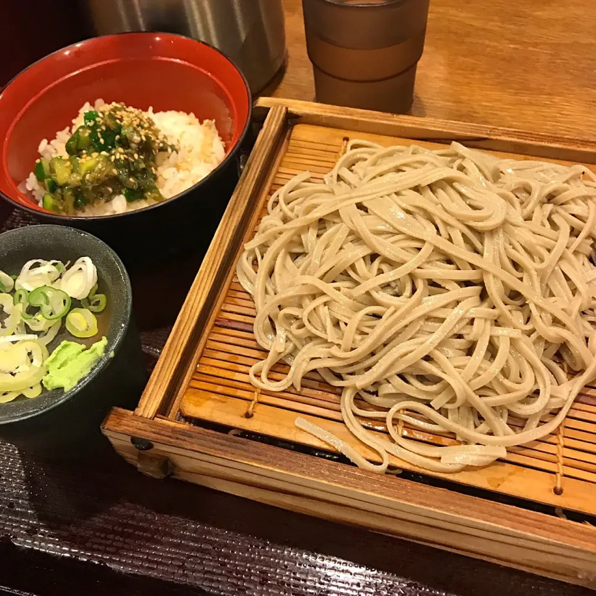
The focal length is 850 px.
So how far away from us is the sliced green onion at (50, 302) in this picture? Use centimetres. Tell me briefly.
In camera coordinates, the sliced green onion at (50, 302) has a depth of 33.9 cm.
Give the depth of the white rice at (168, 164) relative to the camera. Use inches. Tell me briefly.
The white rice at (168, 164) lies at roughly 16.2 in from the camera.
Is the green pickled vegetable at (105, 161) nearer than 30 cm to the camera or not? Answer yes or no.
No.
